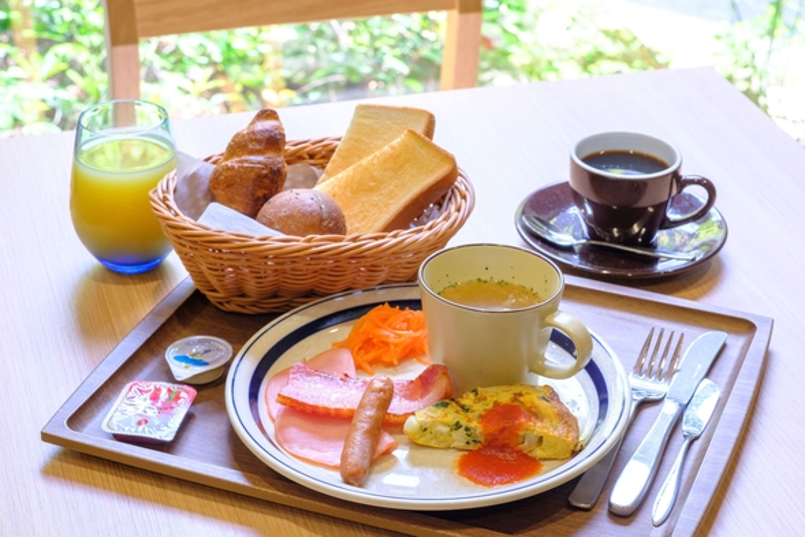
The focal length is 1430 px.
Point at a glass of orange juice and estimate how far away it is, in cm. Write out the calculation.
Position in the image: (120, 182)
Edge pixels: (119, 271), (122, 100)
Apparent span = √((122 - 119)² + (271 - 100)²) = 171 px
Actual span ≈ 12.3 cm
Distance from the camera = focal length · actual span / apparent span = 1430 · 12.3 / 171 = 102.9 cm
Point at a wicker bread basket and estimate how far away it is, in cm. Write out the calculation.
Position in the image: (306, 256)
Edge pixels: (181, 256), (457, 231)
Apparent span = √((457 - 181)² + (256 - 231)²) = 277 px
Actual span ≈ 18.6 cm
Distance from the camera = focal length · actual span / apparent span = 1430 · 18.6 / 277 = 96.0 cm
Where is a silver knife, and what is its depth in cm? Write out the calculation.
Position in the image: (664, 424)
Edge pixels: (617, 514), (714, 332)
Apparent span = √((714 - 617)² + (514 - 332)²) = 206 px
Actual span ≈ 12.5 cm
Distance from the camera = focal length · actual span / apparent span = 1430 · 12.5 / 206 = 86.8 cm
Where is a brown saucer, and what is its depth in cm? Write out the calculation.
Position in the image: (610, 258)
Edge pixels: (514, 223), (719, 248)
Apparent span = √((719 - 514)² + (248 - 223)²) = 207 px
Actual span ≈ 15.8 cm
Distance from the camera = focal length · actual span / apparent span = 1430 · 15.8 / 207 = 109.1 cm
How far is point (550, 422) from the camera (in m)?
0.846
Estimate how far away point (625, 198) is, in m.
1.057
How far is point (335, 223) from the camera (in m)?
0.992
